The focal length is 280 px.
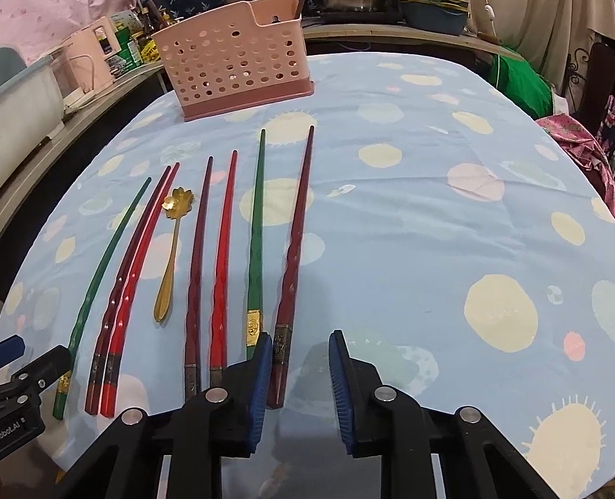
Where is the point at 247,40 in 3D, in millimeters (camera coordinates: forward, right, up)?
(265, -69, 254)

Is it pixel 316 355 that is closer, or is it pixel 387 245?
pixel 316 355

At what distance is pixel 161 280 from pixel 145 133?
0.318 meters

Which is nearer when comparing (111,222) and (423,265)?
(423,265)

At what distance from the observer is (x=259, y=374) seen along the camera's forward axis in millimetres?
87

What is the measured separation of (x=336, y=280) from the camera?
15.2 cm

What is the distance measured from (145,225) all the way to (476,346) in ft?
0.822

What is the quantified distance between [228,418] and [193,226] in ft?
0.529

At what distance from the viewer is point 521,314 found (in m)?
0.120

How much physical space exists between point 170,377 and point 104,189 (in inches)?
10.73

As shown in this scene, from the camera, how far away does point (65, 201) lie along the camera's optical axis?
29.5 centimetres

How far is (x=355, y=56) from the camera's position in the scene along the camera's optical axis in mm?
466

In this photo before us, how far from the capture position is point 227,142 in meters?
0.275

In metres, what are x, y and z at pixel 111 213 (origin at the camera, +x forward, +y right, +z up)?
(0.238, -0.200, 0.041)

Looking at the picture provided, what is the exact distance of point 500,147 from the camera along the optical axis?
0.215 metres

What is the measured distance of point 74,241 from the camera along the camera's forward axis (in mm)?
225

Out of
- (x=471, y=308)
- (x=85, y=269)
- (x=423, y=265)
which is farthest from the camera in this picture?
(x=85, y=269)

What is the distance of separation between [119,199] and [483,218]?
1.090 feet

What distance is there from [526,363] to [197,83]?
43.1 centimetres

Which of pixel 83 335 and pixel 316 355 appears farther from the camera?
pixel 83 335

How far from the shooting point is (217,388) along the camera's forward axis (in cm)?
7.5

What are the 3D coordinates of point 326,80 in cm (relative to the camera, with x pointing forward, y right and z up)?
(36.3, 2.9, 25.1)

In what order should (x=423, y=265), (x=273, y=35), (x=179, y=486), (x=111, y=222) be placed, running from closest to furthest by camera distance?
1. (x=179, y=486)
2. (x=423, y=265)
3. (x=111, y=222)
4. (x=273, y=35)
